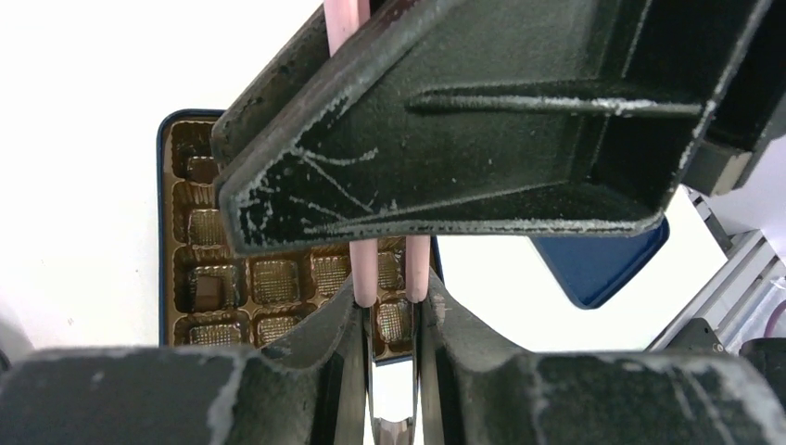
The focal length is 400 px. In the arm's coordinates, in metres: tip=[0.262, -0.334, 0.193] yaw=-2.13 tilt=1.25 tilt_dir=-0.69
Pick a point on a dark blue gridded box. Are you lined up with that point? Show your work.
Dark blue gridded box: pixel (593, 263)
Spot straight below the gripper: (394, 274)
Gap right in the picture ≈ 0.289 m
Gap up in the picture ≈ 0.069 m
Picture right, in the arm's axes = (cos(yaw), sin(yaw)) = (cos(-2.13), sin(-2.13)) = (-0.531, -0.848)
Picture up, in the arm's axes = (-sin(yaw), cos(yaw)) = (0.848, -0.531)
Move = gap right × picture right + gap up × picture up = 0.289 × (-0.531, -0.848) + 0.069 × (0.848, -0.531) = (-0.095, -0.282) m
Goal = tip + move = (0.262, -0.334) + (-0.095, -0.282) = (0.167, -0.616) m
Distance to move = √((-0.095)² + (-0.282)²) = 0.298 m
Lined up (within 0.02 m)? 0.298 ≥ 0.02, so no
